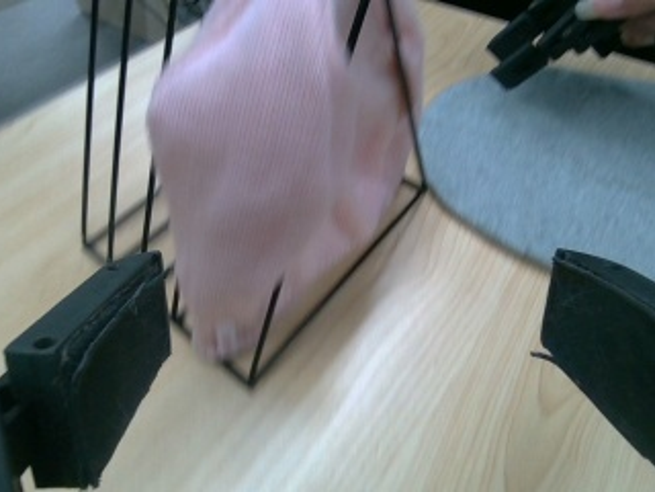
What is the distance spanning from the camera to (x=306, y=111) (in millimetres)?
151

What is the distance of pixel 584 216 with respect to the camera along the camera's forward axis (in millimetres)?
319

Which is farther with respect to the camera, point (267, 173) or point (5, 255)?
point (5, 255)

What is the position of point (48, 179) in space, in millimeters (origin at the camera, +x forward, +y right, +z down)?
(340, -221, -53)

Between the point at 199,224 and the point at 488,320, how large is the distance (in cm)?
18.5

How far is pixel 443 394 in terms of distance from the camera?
0.24 metres

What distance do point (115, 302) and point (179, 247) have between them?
0.11 m

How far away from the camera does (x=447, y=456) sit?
223mm

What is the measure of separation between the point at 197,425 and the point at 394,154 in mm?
189

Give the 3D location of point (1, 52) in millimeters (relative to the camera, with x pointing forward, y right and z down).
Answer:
(1548, -1186, -703)

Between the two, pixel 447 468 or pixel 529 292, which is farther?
pixel 529 292

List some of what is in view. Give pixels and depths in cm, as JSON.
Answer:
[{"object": "pink hat", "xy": [283, 162], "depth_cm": 15.5}]

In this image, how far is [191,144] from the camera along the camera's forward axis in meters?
0.15

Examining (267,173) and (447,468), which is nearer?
(267,173)

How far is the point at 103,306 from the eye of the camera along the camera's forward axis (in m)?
0.07

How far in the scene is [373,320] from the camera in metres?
0.27

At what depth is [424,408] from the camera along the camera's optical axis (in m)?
0.24

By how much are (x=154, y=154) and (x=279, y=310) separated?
0.13 m
